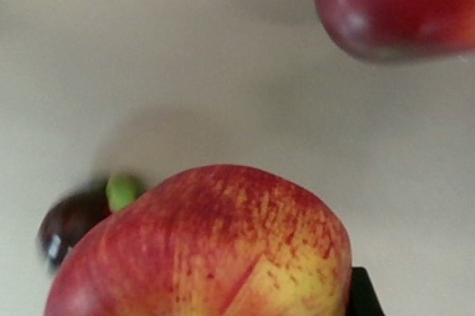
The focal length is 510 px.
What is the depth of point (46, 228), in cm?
28.1
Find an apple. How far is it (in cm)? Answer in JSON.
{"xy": [203, 296], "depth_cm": 10.5}
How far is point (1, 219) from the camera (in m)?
0.367
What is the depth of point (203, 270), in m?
0.106
